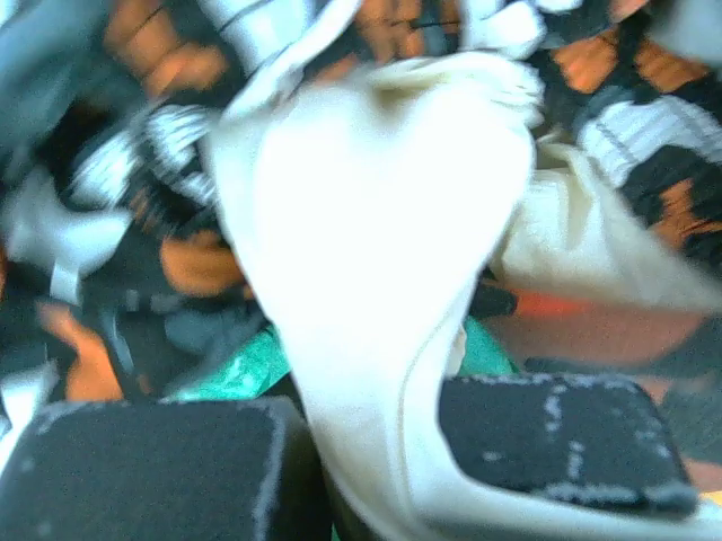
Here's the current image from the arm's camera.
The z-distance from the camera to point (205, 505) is 3 centimetres.
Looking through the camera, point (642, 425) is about 3 centimetres away.
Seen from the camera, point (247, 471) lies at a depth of 3 centimetres.
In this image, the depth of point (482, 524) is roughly 3 centimetres.
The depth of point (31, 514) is 3 centimetres.
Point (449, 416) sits 3 centimetres from the camera.
